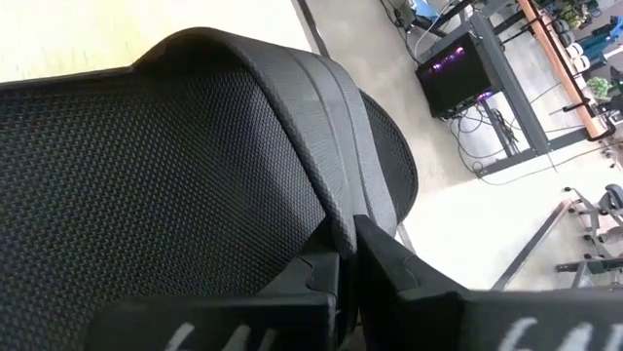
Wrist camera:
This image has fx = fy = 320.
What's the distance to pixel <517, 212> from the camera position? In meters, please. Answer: Close to 2.879 meters.
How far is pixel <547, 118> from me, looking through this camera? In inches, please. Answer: The depth is 95.8 inches.
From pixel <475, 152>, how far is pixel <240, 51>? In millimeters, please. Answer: That's roughly 2959 millimeters.
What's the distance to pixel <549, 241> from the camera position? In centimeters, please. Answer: Around 290.2 centimeters.
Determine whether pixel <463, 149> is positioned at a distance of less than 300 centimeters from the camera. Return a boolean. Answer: true
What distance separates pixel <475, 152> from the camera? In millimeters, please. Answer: About 2702 millimeters from the camera.
